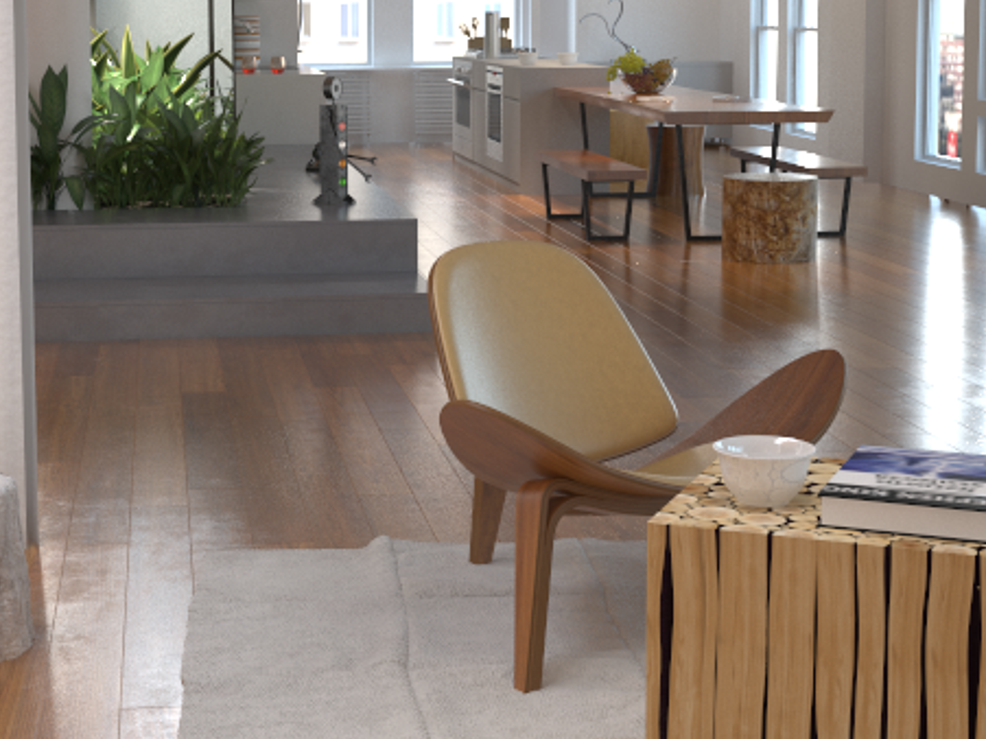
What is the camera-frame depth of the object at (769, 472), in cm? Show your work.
Opposite edges: (714, 450), (815, 450)
Real span parallel to the image plane ≈ 15.0 cm
Span in pixels = 815 − 714 = 101 px
Focal length ≈ 1940 px
Distance from the camera = focal length × real span / span in pixels = 1940 × 15.0 / 101 = 288.1 cm
